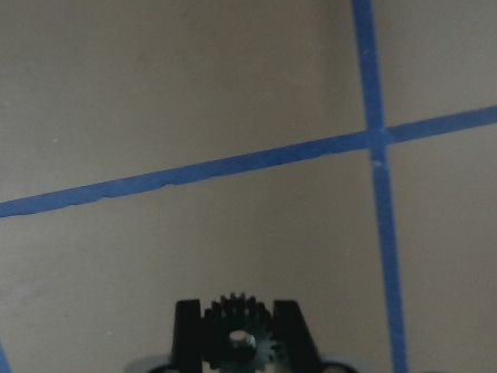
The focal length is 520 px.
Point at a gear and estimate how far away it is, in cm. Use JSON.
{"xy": [238, 347], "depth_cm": 13.5}
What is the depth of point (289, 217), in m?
0.292
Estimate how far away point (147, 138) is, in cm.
27.5
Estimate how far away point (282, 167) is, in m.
0.284
